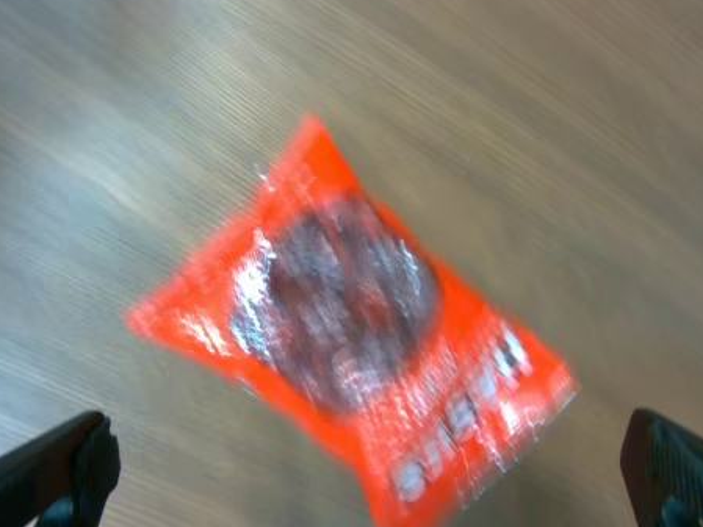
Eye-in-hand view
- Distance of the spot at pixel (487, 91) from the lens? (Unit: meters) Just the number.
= 0.250
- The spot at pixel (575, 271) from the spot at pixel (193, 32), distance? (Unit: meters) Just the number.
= 0.217
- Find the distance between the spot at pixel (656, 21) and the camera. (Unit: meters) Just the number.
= 0.269
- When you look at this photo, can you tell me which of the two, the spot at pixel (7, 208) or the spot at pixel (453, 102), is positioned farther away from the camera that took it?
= spot at pixel (453, 102)
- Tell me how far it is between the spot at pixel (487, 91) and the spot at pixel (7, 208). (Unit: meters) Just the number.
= 0.222
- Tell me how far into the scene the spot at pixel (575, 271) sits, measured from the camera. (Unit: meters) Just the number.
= 0.260
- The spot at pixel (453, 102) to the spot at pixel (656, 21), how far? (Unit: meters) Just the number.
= 0.131
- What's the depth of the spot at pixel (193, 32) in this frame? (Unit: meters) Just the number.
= 0.224
